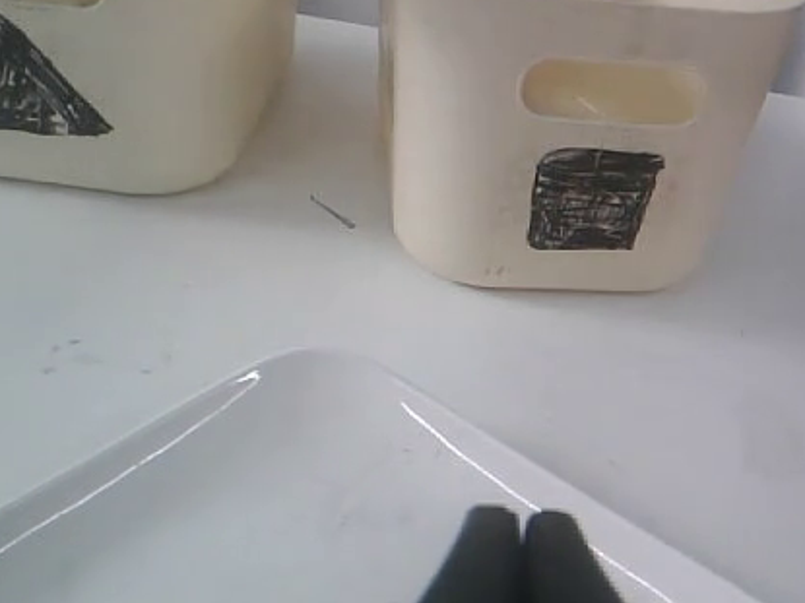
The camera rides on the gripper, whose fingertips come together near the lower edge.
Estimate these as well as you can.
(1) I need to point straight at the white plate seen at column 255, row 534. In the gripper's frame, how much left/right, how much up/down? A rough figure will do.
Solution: 8 cm left; 9 cm down.
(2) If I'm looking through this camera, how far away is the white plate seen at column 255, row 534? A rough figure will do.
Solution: 30 cm.
